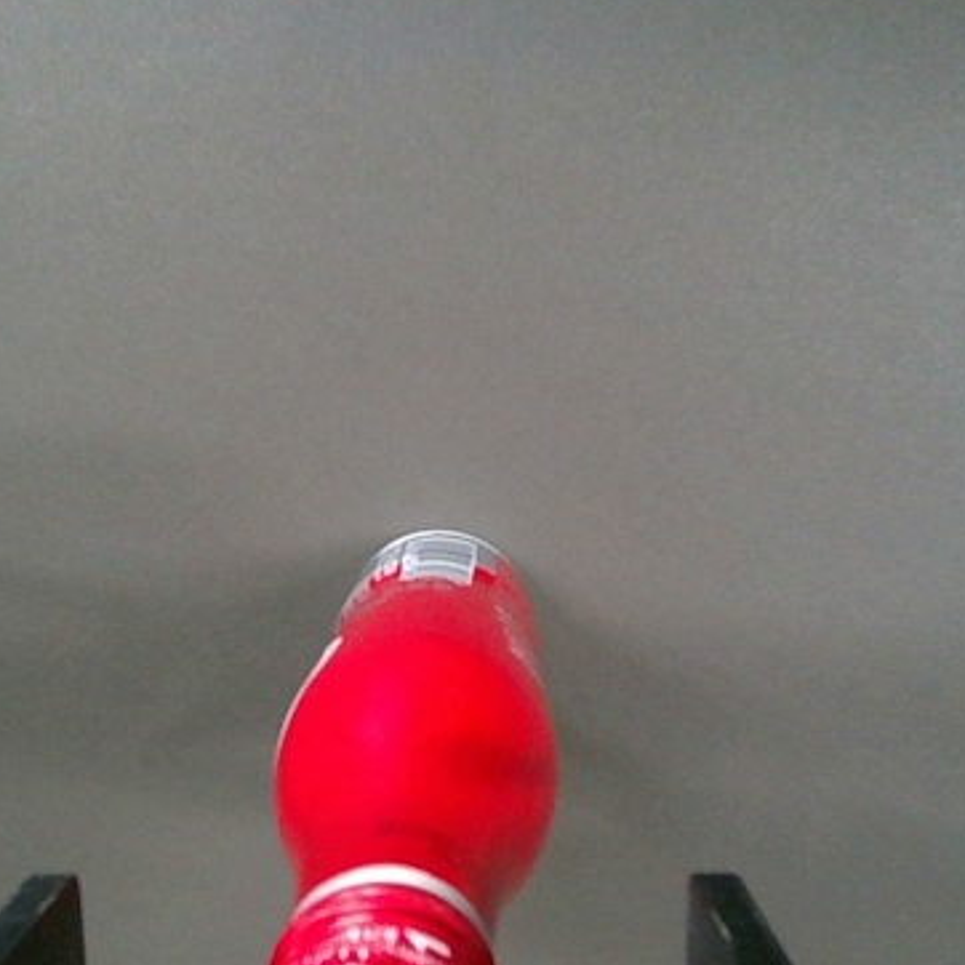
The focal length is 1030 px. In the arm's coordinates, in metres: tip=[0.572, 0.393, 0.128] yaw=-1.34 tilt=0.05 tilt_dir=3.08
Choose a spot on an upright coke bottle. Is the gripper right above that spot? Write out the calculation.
Upright coke bottle: at (414, 753)
Going straight down, the gripper lands at: (374, 892)
Gap right in the picture ≈ 0.006 m
Gap up in the picture ≈ 0.023 m
Picture right, in the arm's axes = (cos(yaw), sin(yaw)) = (cos(-1.34), sin(-1.34)) = (0.229, -0.973)
Picture up, in the arm's axes = (-sin(yaw), cos(yaw)) = (0.973, 0.229)
Move = gap right × picture right + gap up × picture up = 0.006 × (0.229, -0.973) + 0.023 × (0.973, 0.229) = (0.024, -0.001) m
New position = tip + move = (0.572, 0.393) + (0.024, -0.001) = (0.596, 0.392) m
Distance to move = √(0.024² + (-0.001)²) = 0.024 m
Lined up (within 0.02 m)? 0.024 ≥ 0.02, so no
